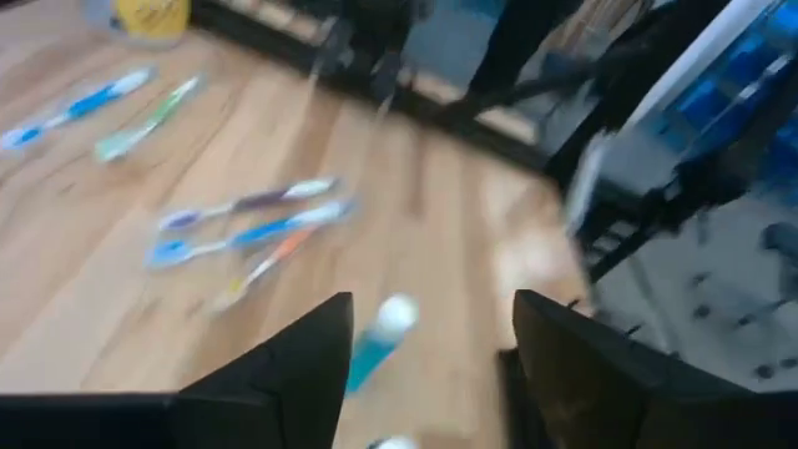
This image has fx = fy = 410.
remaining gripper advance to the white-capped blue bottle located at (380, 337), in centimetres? 11.6 centimetres
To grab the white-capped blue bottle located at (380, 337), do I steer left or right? Left
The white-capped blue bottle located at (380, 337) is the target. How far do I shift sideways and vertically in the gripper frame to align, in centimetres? Left by 2.3 centimetres and down by 9.4 centimetres
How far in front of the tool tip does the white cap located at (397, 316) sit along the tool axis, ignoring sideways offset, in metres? 0.117 metres
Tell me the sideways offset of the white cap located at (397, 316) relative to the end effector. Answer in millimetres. Left by 13 millimetres
